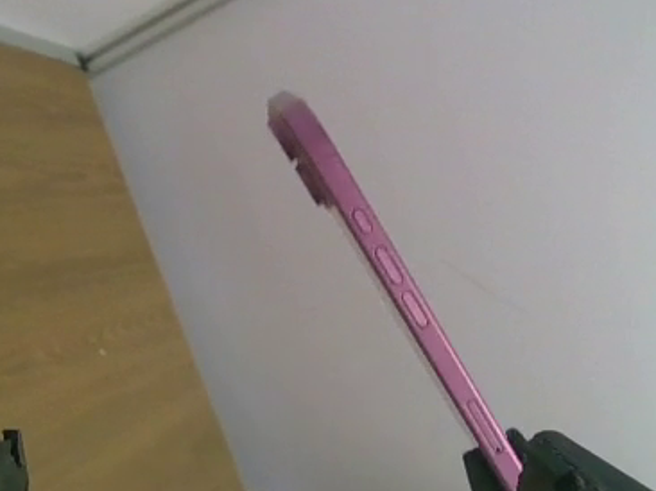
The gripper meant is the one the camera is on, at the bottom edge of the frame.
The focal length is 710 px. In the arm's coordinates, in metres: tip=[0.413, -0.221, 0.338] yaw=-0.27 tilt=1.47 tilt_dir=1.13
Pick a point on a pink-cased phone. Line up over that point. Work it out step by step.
Pink-cased phone: pixel (294, 124)
Going straight down, the gripper lands: left of the picture
Error right in the picture ≈ 0.006 m
Error up in the picture ≈ 0.102 m
Picture right, in the arm's axes = (cos(yaw), sin(yaw)) = (cos(-0.27), sin(-0.27)) = (0.964, -0.267)
Picture up, in the arm's axes = (-sin(yaw), cos(yaw)) = (0.267, 0.964)
Move = error right * picture right + error up * picture up = 0.006 * (0.964, -0.267) + 0.102 * (0.267, 0.964) = (0.033, 0.097) m
Goal = tip + move = (0.413, -0.221) + (0.033, 0.097) = (0.446, -0.124) m
Length of the move = sqrt(0.033^2 + 0.097^2) = 0.102 m
Lined up to begin with (within 0.02 m)? 0.102 >= 0.02, so no
